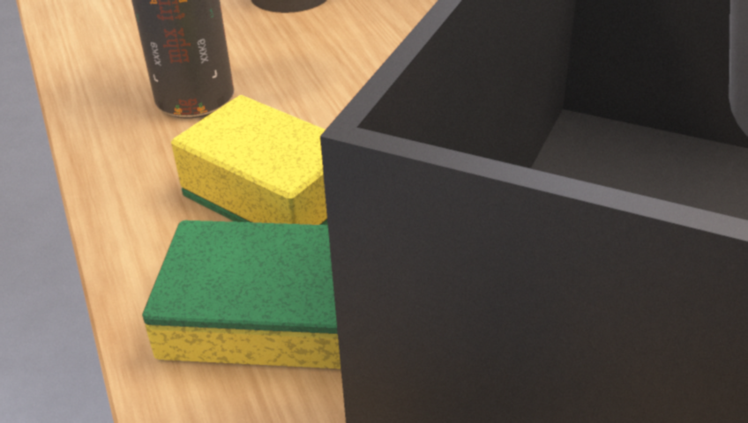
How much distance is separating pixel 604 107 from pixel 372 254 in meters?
0.315

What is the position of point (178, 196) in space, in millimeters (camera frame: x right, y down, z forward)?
(-114, -8, 520)

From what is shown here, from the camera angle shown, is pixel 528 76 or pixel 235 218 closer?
pixel 528 76

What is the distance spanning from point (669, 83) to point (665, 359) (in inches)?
12.05

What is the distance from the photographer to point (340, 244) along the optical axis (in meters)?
0.291

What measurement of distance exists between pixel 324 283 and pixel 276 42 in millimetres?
290

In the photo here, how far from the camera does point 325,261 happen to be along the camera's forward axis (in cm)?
42.8

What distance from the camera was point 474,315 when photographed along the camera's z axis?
0.284 metres

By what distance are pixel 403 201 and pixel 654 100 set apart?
32.2 cm

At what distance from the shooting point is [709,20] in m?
0.495

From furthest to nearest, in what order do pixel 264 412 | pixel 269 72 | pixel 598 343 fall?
pixel 269 72 → pixel 264 412 → pixel 598 343

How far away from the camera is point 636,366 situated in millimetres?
267

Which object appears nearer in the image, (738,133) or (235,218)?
(235,218)

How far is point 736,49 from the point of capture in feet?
1.091

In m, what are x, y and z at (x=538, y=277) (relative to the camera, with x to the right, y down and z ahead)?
(0.048, 0.019, 0.262)

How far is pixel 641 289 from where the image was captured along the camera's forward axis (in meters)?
0.248

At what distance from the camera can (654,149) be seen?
53.4cm
